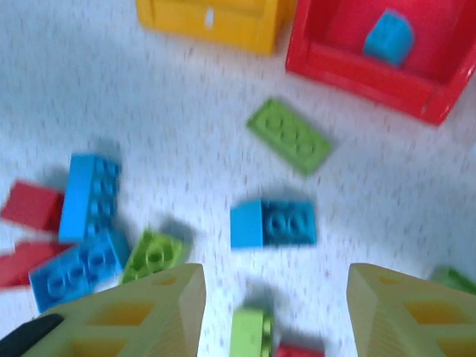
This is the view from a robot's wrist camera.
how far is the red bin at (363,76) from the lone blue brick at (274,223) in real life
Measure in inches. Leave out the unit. 4.7
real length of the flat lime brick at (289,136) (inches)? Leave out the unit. 2.6
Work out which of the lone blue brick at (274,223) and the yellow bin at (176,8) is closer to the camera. lone blue brick
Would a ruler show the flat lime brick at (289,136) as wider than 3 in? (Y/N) N
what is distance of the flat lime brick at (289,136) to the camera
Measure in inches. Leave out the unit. 10.2
